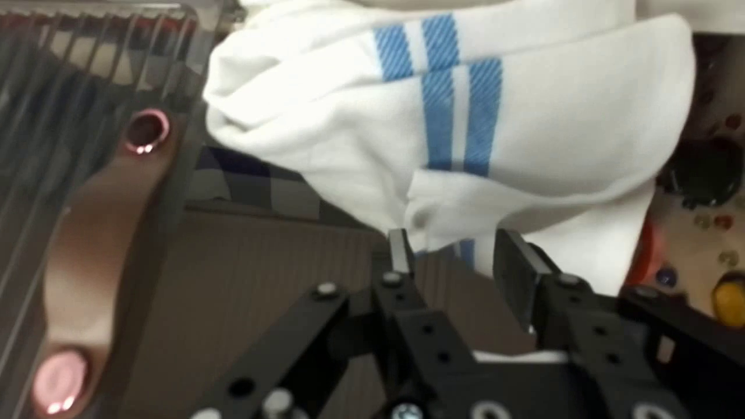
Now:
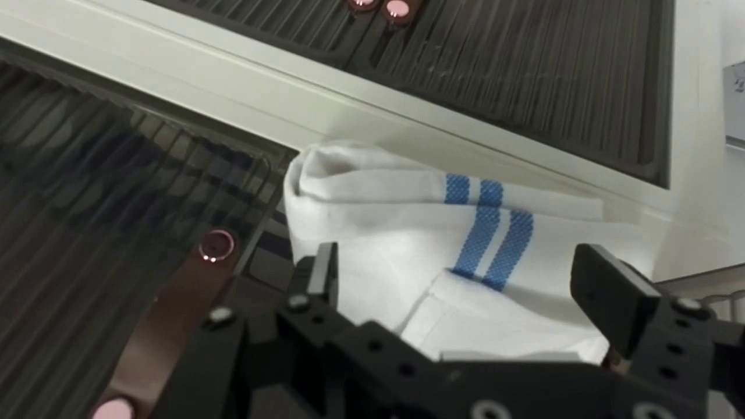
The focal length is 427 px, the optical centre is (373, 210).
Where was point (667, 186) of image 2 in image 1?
out of view
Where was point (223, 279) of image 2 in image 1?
[160, 168]
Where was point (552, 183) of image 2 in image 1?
out of view
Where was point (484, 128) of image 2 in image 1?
out of view
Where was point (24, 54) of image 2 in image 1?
out of view
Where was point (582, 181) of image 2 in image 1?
out of view
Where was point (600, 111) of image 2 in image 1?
out of view
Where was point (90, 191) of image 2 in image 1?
[51, 154]
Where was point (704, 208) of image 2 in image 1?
out of view
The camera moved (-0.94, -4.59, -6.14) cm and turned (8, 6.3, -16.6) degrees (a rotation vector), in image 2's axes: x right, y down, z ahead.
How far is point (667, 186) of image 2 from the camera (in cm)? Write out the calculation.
Same point in image 1: out of view, so can't triangulate
Depth ≈ 23.1 cm
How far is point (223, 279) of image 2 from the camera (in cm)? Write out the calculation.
Same point in image 1: (160, 168)
Lens distortion: small
With the camera's turn undone = (160, 168) rotated by (-8, -6.3, 16.6) degrees = (116, 157)
Shift in y = 157 − 279 = -122 px
Pixels from centre = 157 − 210 = -53 px
Depth = (focal length × move down − pixels from centre × move ahead) / shift = (427 × (-4.59) − (-53) × (-6.14)) / (-122) = (-1959.93 − 325.42) / (-122) = -2285.35 / (-122) = 18.7 cm
